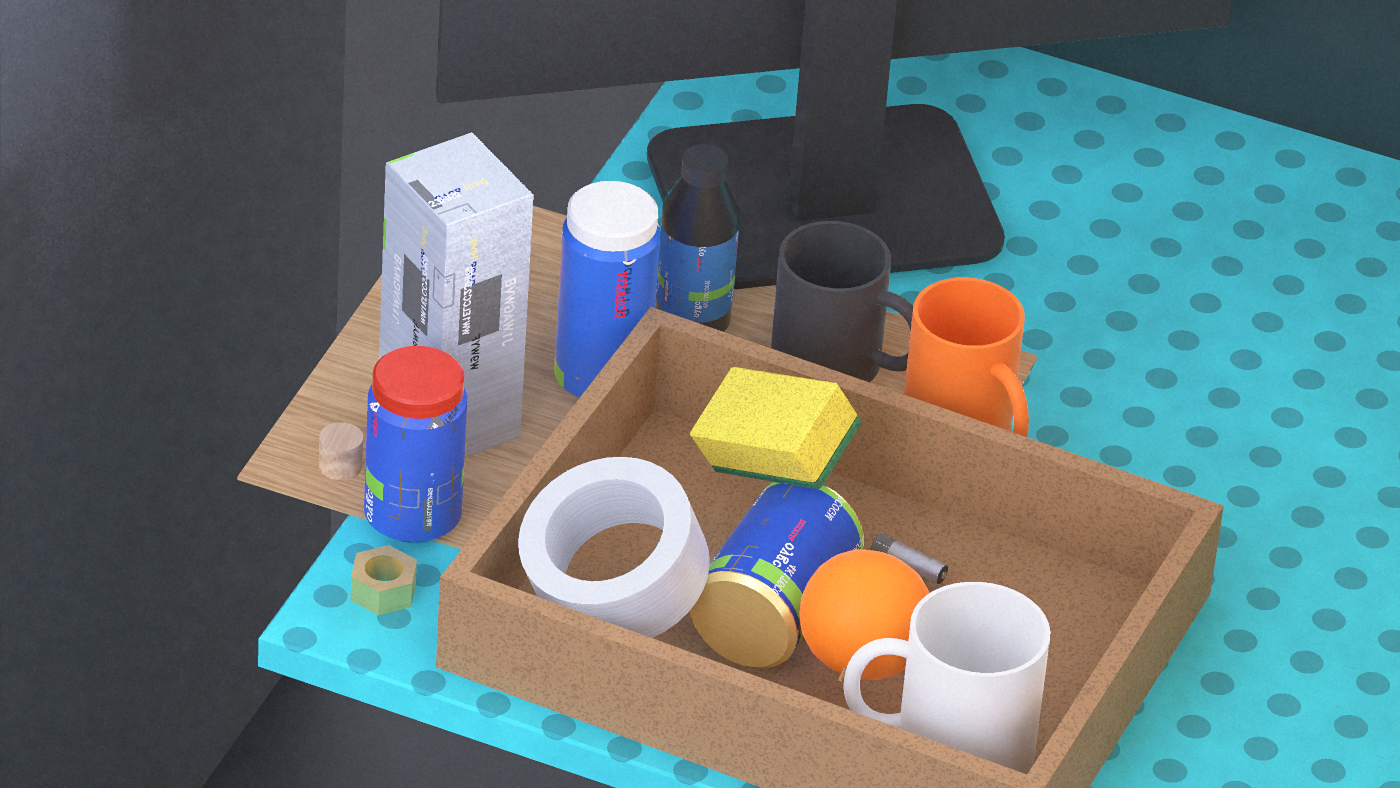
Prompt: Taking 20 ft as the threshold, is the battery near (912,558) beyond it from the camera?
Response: No.

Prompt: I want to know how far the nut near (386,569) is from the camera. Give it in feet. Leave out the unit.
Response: 12.9

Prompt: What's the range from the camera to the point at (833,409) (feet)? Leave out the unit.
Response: 12.8

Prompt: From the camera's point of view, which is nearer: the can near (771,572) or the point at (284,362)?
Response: can near (771,572)

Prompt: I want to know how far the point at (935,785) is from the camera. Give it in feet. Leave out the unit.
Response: 12.3

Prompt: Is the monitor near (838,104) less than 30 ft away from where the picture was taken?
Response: Yes.

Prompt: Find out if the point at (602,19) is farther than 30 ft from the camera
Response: No.

